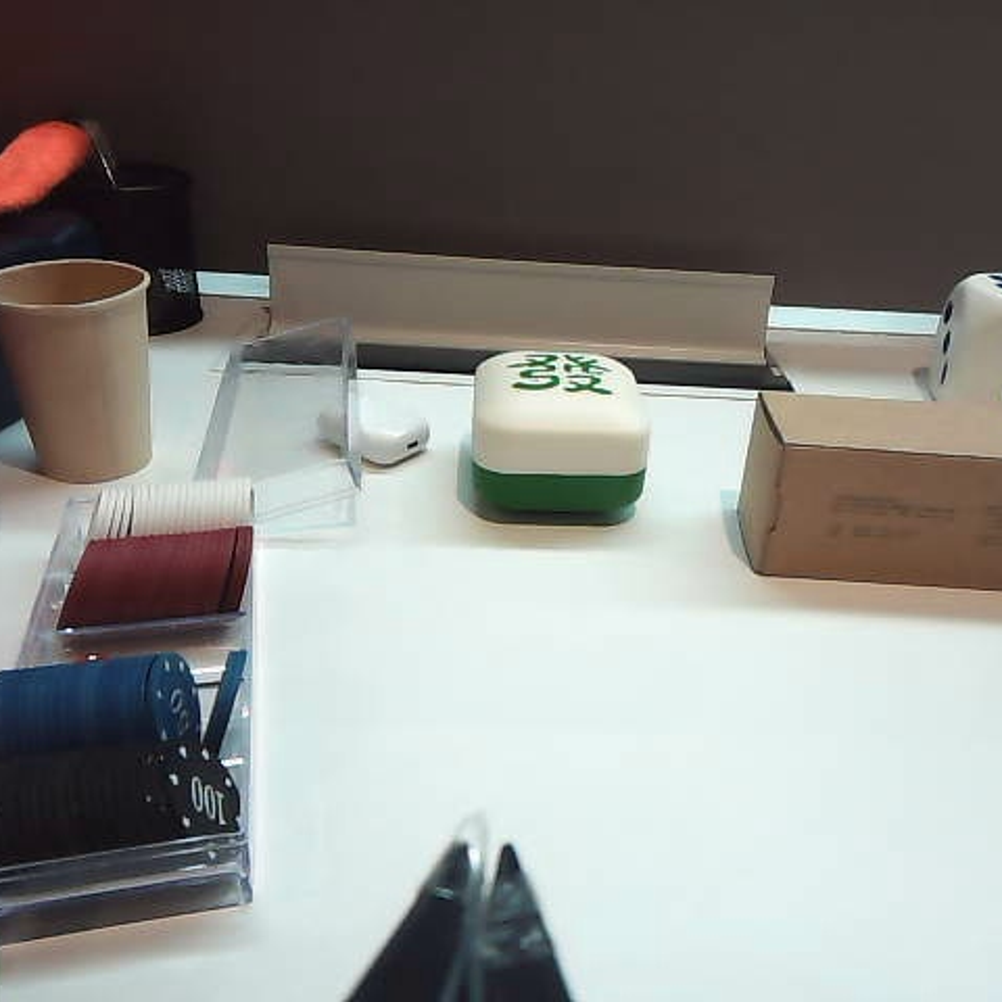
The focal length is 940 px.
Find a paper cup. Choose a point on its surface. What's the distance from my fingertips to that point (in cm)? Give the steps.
Where the fingertips would meet: at (478, 883), depth ≈ 9.5 cm
Paper cup: at (67, 318), depth ≈ 42.8 cm
Forward = object depth - fingertip depth = 42.8 - 9.5 = 33.3 cm
Right of the fingertips ≈ -21.7 cm
Down from the fingertips ≈ -12.1 cm
Distance = √(forward² + right² + down²) = √(33.3² + (-21.7)² + (-12.1)²) = 41.5 cm
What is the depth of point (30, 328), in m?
0.427
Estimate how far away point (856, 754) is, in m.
0.340
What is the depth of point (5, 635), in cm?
36.8
